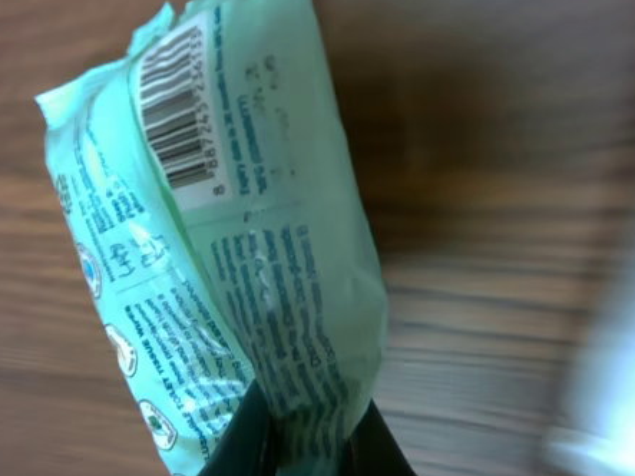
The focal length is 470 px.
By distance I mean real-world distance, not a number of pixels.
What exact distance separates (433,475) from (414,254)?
0.231ft

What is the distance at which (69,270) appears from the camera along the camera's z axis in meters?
0.142

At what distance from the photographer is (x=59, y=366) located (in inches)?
6.11

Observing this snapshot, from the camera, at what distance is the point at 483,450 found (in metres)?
0.134

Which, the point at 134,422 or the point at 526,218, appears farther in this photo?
the point at 134,422

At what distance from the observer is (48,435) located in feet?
0.546

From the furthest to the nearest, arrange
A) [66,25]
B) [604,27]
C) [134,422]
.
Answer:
[134,422] → [66,25] → [604,27]

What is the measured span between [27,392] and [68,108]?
10.5cm

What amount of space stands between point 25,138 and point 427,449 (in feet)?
0.485

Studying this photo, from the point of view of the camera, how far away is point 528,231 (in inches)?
4.44

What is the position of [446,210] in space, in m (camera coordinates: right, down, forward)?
(0.032, -0.007, 0.115)

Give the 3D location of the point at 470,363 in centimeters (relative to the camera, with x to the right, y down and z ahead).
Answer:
(4.1, 3.4, 12.6)

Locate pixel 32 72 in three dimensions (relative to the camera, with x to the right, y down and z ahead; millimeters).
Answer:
(-78, -45, 124)

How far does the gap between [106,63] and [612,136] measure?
124mm

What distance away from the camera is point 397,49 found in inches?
4.17

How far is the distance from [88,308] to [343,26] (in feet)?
0.369

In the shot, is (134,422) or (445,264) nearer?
(445,264)

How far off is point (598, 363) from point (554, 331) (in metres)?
0.014

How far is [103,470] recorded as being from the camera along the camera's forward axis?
16.7cm

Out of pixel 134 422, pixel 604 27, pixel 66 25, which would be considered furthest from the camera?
pixel 134 422

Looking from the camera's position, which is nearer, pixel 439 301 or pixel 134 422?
pixel 439 301

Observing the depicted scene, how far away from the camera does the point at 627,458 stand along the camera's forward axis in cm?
12.6

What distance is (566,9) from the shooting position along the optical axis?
97 mm
